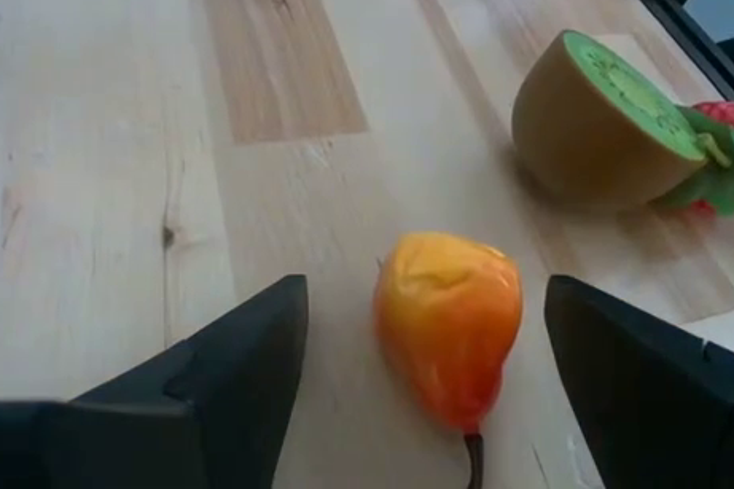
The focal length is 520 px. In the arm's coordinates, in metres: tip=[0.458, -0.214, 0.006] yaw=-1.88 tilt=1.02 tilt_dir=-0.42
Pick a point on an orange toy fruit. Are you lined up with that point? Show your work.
Orange toy fruit: at (446, 290)
Spot straight below the gripper: (436, 297)
Offset right in the image ≈ -0.002 m
Offset up in the image ≈ -0.006 m
Image right, in the arm's axes = (cos(yaw), sin(yaw)) = (cos(-1.88), sin(-1.88)) = (-0.304, -0.953)
Image up, in the arm's axes = (-sin(yaw), cos(yaw)) = (0.953, -0.304)
Move = offset right · image right + offset up · image up = -0.002 · (-0.304, -0.953) + (-0.006) · (0.953, -0.304) = (-0.005, 0.004) m
New position = tip + move = (0.458, -0.214) + (-0.005, 0.004) = (0.453, -0.210) m
Length of the move = √((-0.005)² + 0.004²) = 0.006 m
Lined up (within 0.02 m)? 0.006 < 0.02, so yes
